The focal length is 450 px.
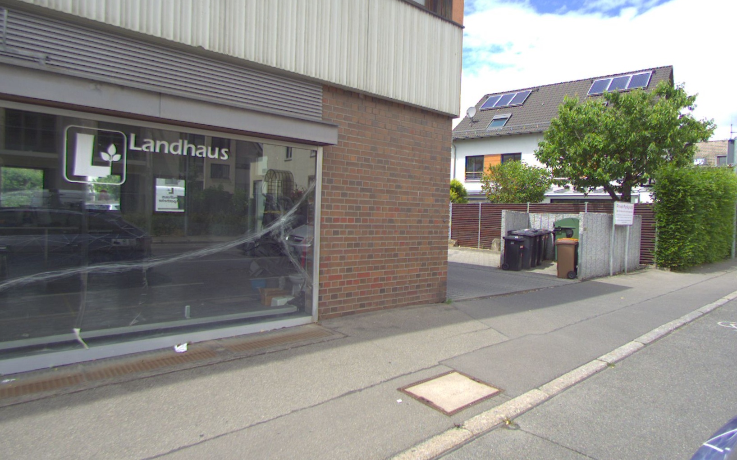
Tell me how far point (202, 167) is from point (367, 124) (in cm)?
1084

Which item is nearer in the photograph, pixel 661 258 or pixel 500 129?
pixel 661 258

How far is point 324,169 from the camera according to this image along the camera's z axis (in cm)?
581

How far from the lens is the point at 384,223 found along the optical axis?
656 cm

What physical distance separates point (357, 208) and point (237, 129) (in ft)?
6.42

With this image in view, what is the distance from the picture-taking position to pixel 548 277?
10.7 m

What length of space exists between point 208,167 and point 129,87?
38.8ft

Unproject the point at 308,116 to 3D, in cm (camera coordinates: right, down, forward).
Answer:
(-77, -139, 562)

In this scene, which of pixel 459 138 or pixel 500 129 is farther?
pixel 459 138

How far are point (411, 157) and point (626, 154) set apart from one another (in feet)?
42.1

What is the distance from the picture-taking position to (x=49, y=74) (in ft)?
11.9

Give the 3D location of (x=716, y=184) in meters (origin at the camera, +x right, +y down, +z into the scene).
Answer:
(10.38, -1.31, 13.61)

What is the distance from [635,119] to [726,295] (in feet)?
22.0

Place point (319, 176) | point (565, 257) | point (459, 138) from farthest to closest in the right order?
1. point (459, 138)
2. point (565, 257)
3. point (319, 176)

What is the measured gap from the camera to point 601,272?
11646mm

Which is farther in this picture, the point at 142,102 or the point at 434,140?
the point at 434,140

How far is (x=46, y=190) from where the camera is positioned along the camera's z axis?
1262 centimetres

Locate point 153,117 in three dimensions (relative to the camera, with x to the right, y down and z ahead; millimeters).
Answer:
(-2155, -1082, 4398)

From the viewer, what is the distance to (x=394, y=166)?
6.61 metres

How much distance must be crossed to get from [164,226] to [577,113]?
14.4m

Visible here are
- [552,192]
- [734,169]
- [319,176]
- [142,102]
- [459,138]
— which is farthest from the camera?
[459,138]

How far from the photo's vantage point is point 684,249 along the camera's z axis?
13.1 metres

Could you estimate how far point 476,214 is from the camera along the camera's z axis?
18776 millimetres
